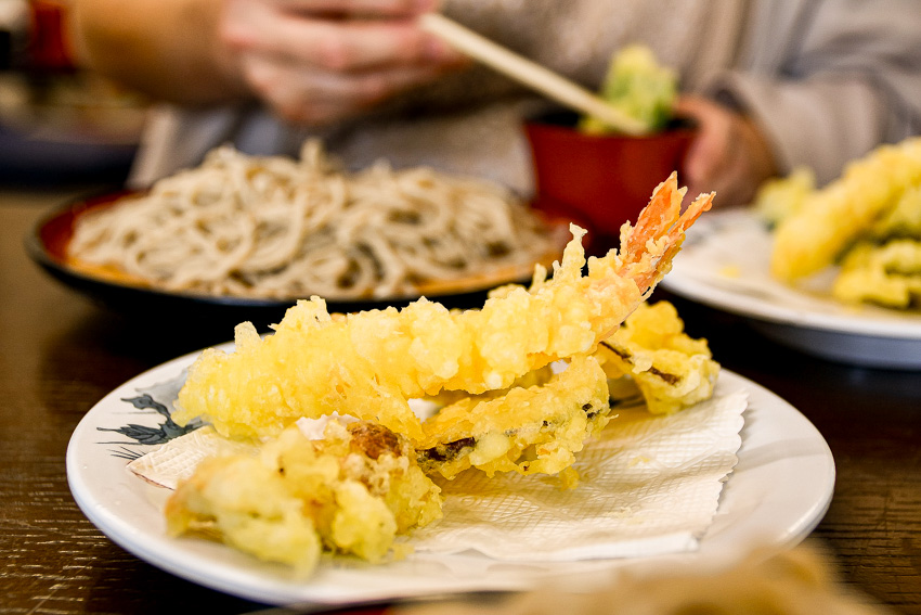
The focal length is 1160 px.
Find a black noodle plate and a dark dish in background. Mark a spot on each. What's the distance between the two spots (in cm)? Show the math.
Black noodle plate: at (208, 305), depth ≈ 43.9 cm
Dark dish in background: at (600, 170), depth ≈ 64.2 cm
Difference across the image ≈ 18.9 cm
Depth difference = 64.2 − 43.9 = 20.3 cm
Straight-line distance = √(difference across the image² + depth difference²) = √(18.9² + 20.3²) = 27.7 cm
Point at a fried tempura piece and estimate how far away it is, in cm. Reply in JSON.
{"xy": [433, 338], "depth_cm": 32.7}
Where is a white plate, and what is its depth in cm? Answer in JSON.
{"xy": [138, 526], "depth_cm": 28.6}
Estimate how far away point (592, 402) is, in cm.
33.4
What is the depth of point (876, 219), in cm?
54.2
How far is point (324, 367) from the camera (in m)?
0.334
